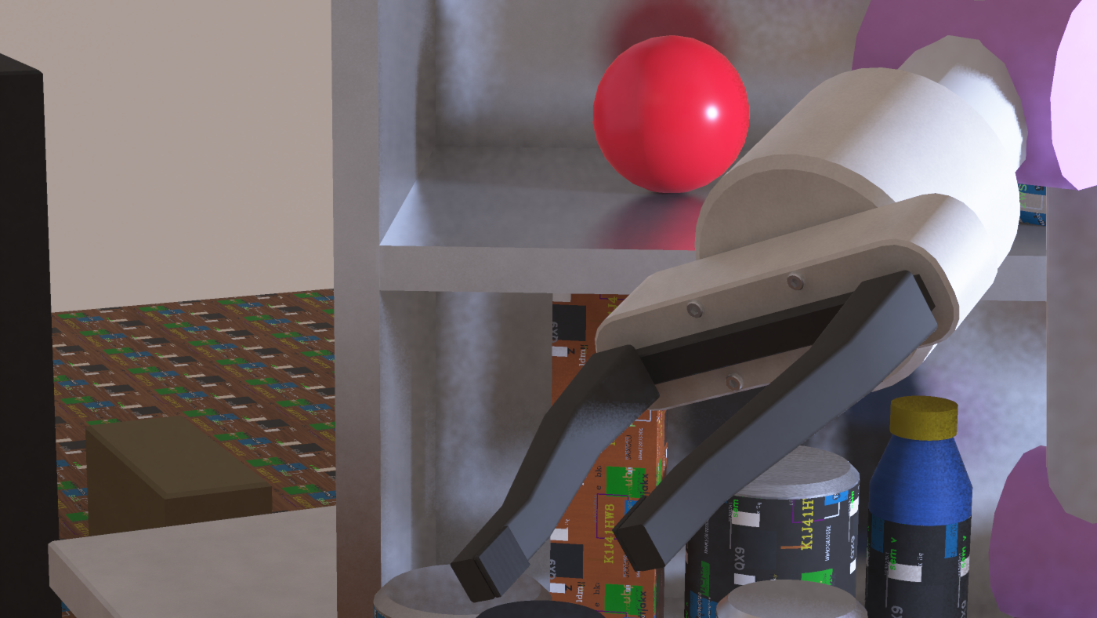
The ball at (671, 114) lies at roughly 1.01m from the camera.
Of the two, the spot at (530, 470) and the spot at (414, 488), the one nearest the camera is the spot at (530, 470).
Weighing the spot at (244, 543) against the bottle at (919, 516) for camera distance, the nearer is the bottle at (919, 516).
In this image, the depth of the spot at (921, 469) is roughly 1.09m.
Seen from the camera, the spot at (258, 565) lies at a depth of 1.32m.
